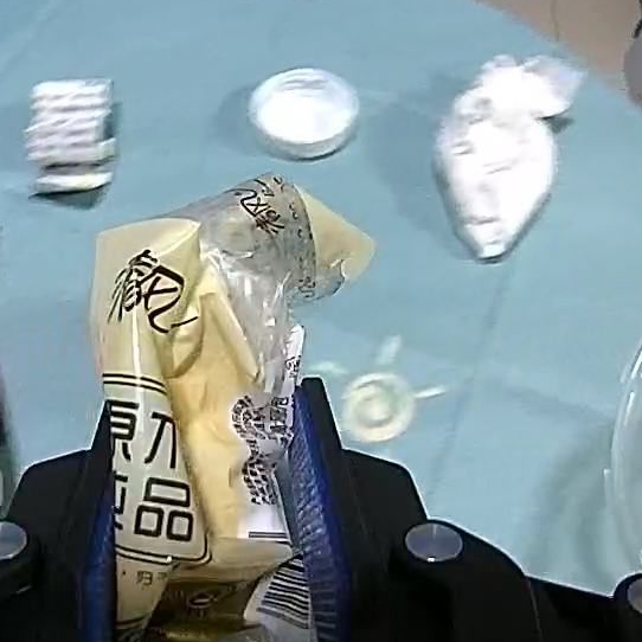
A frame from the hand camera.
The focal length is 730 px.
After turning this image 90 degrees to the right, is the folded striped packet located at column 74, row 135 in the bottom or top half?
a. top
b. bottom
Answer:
a
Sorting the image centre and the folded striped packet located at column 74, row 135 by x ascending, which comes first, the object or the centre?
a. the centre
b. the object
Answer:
b
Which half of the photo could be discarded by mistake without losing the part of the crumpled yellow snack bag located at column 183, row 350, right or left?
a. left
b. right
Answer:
b
